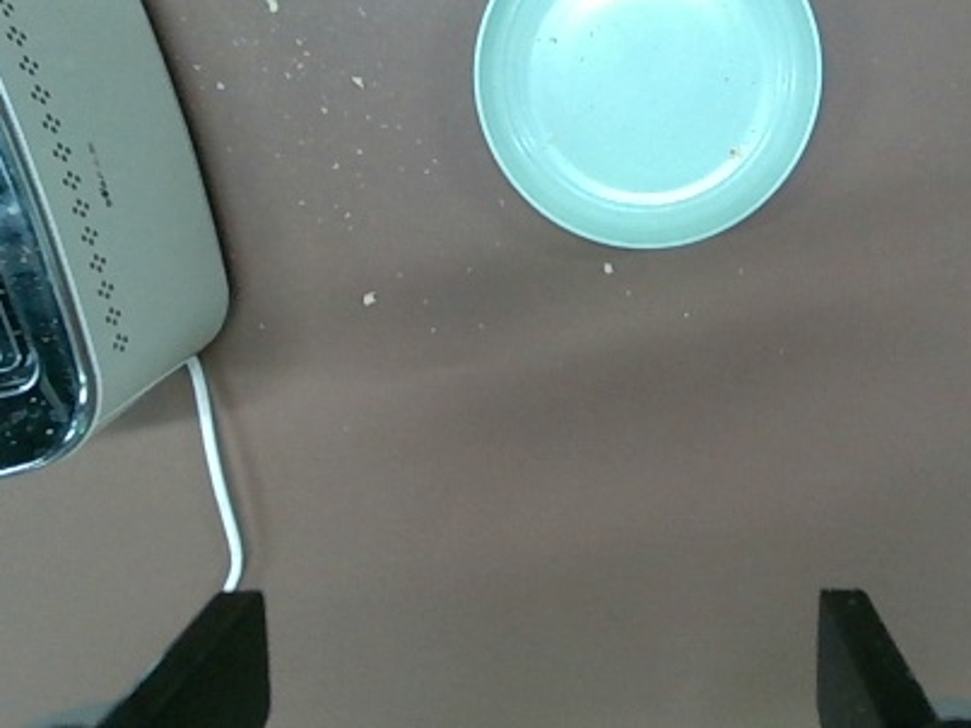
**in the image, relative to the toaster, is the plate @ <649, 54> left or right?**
right

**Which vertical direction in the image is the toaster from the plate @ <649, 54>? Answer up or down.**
down

